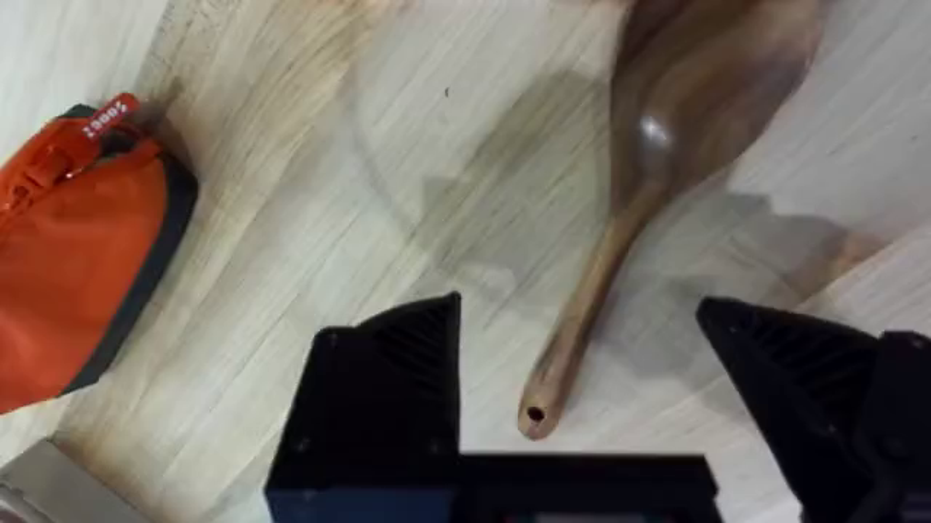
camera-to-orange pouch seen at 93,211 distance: 255 millimeters
